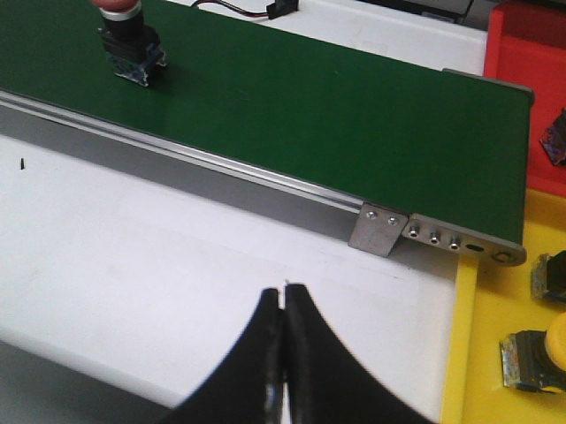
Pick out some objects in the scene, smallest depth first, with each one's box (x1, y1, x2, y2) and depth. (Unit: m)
black cylindrical part: [532, 332, 566, 375], 0.278 m
black plastic connector: [501, 330, 566, 393], 0.287 m
black cylindrical part: [101, 3, 144, 42], 0.315 m
black plastic connector: [547, 251, 566, 299], 0.324 m
black plastic connector: [98, 2, 166, 87], 0.328 m
green conveyor belt: [0, 0, 531, 244], 0.336 m
yellow bin: [441, 190, 566, 424], 0.344 m
black plastic connector: [540, 108, 566, 166], 0.409 m

